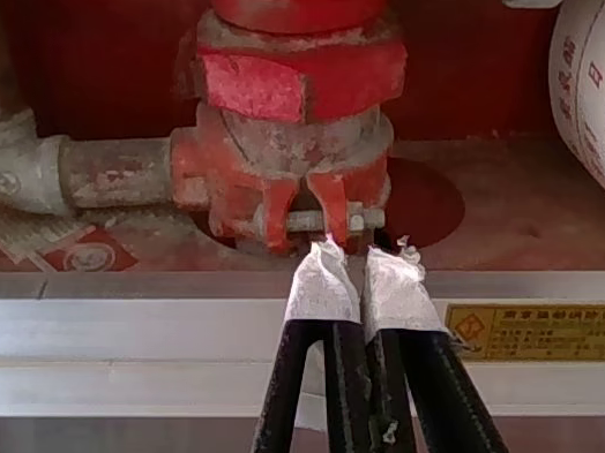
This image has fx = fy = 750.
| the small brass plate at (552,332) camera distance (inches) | 13 |
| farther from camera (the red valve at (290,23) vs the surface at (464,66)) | surface at (464,66) |
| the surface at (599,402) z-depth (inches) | 13 |
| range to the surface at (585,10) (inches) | 13 |
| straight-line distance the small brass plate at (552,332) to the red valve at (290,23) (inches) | 7 |
